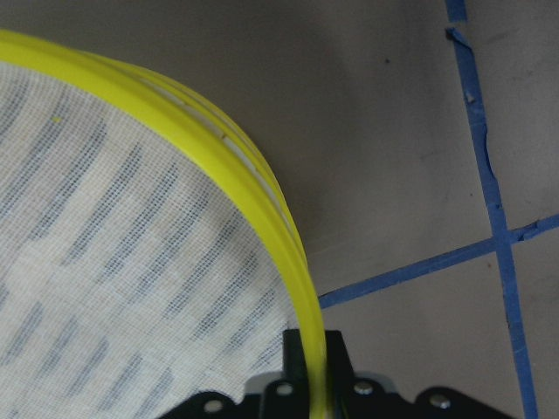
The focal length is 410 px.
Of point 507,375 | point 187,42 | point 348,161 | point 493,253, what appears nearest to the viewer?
point 187,42

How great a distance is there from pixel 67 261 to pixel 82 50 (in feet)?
0.39

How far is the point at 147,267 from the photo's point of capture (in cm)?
15.1

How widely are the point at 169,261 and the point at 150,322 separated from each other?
2.8cm

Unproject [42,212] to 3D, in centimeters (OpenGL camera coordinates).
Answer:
(-8.4, -0.1, -14.3)

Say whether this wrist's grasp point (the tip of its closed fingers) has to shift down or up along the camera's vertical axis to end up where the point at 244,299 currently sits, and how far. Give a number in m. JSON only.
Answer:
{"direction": "up", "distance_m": 0.024}

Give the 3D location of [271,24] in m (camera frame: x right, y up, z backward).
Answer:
(-0.005, 0.096, -0.211)

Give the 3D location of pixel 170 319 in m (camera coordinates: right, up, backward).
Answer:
(-0.043, -0.043, -0.157)

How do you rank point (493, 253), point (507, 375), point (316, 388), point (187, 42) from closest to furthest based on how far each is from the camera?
1. point (316, 388)
2. point (187, 42)
3. point (493, 253)
4. point (507, 375)

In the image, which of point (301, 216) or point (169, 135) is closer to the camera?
point (169, 135)

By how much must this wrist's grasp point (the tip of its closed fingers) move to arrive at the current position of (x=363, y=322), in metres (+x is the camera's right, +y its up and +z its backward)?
(0.042, -0.015, -0.103)

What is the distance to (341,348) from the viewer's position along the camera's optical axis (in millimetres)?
140

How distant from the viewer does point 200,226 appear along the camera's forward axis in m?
0.14

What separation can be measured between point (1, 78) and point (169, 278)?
8.5 centimetres

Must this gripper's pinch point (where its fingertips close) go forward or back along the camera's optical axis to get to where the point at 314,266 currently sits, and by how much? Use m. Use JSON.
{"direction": "forward", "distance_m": 0.089}

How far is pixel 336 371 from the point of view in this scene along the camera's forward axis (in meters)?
0.13

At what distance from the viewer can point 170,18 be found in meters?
0.21

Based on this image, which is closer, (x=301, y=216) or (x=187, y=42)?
(x=187, y=42)

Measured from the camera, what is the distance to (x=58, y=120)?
0.13 meters

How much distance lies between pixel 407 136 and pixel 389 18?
6.4cm

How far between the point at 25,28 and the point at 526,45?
0.27m

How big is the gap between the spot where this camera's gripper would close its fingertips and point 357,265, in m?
0.10

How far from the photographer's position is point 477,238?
0.25m

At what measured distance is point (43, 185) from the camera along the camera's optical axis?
14.0 centimetres

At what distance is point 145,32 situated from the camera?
0.682 feet

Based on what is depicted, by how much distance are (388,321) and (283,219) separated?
0.17 metres

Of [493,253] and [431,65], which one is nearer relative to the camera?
[431,65]
